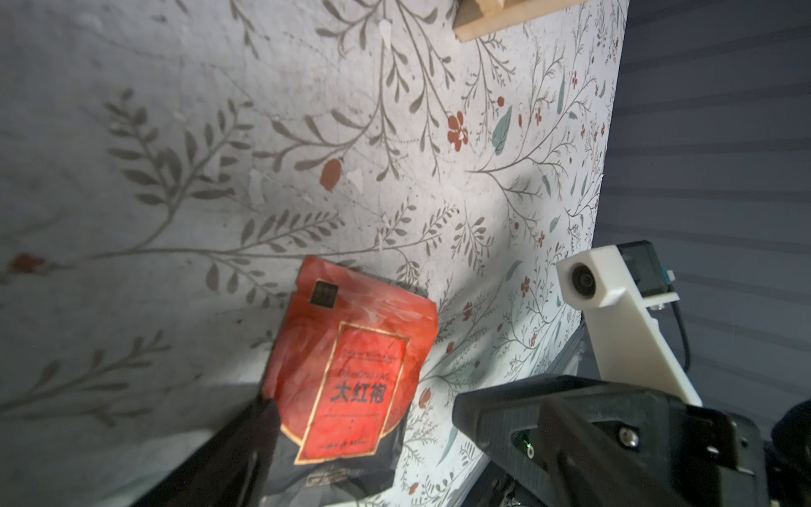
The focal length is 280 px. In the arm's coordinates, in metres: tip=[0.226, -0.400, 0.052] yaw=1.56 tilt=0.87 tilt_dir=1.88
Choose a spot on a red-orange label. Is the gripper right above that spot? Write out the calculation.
Red-orange label: pixel (361, 377)
Spot straight below the gripper: (348, 373)
Gap right in the image ≈ 0.006 m
Gap up in the image ≈ -0.004 m
Image right, in the arm's axes = (cos(yaw), sin(yaw)) = (cos(1.56), sin(1.56)) = (0.011, 1.000)
Image up, in the arm's axes = (-sin(yaw), cos(yaw)) = (-1.000, 0.011)
Move = gap right * image right + gap up * image up = 0.006 * (0.011, 1.000) + (-0.004) * (-1.000, 0.011) = (0.004, 0.006) m
New position = tip + move = (0.226, -0.400) + (0.004, 0.006) = (0.230, -0.394) m
Distance to move = sqrt(0.004^2 + 0.006^2) = 0.007 m
Lined up (within 0.02 m)? 0.007 < 0.02, so yes
